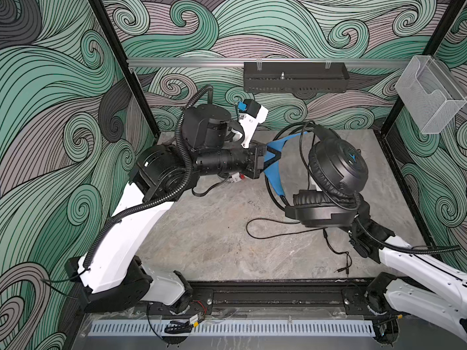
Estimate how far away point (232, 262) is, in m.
0.827
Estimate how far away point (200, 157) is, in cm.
40.2
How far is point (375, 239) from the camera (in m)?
0.561
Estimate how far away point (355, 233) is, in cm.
61.5
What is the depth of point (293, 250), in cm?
85.9
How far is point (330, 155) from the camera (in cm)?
35.5
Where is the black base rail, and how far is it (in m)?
(290, 293), 0.779 m
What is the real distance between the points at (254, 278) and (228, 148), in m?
0.559
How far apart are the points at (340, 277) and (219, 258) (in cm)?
41.5
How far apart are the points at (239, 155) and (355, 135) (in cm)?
96.6
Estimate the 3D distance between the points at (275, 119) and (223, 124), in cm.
87.8
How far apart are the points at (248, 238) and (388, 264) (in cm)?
47.8
